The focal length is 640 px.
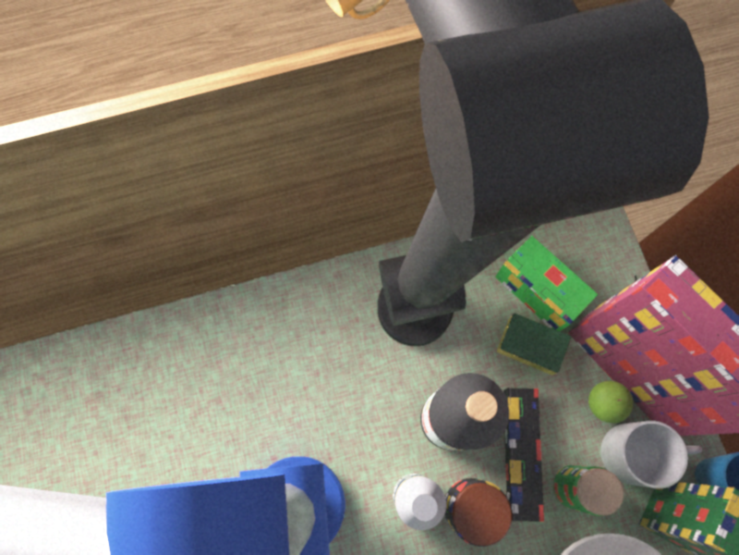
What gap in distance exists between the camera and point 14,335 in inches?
51.50

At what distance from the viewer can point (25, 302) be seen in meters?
1.157

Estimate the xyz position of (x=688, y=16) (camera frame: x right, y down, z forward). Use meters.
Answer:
(1.132, -0.926, 2.254)

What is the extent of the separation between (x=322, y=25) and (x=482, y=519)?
1895mm

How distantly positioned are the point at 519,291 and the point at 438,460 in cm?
28.5

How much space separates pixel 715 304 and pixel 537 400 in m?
0.305

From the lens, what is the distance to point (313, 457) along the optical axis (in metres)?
0.954

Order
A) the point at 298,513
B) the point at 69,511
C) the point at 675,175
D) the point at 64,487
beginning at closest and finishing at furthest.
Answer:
the point at 675,175 → the point at 69,511 → the point at 298,513 → the point at 64,487

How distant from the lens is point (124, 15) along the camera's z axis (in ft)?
7.463

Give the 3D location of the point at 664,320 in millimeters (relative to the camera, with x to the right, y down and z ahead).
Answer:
(339, 49, 730)

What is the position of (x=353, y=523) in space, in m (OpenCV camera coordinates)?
(-0.024, 0.359, 0.929)

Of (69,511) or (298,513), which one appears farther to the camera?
(298,513)

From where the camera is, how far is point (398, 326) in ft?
3.183

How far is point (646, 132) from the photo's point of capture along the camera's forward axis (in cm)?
25.4

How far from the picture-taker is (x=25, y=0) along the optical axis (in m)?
2.295

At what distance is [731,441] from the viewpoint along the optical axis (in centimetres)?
151.1

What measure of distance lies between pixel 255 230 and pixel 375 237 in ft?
1.020

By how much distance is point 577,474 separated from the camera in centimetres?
84.8

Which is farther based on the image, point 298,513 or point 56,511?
point 298,513

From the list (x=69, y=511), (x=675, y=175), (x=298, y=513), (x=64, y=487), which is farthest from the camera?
(x=64, y=487)

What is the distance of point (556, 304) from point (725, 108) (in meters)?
1.655

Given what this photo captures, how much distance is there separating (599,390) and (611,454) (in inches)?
3.56

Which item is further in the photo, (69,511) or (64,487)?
(64,487)
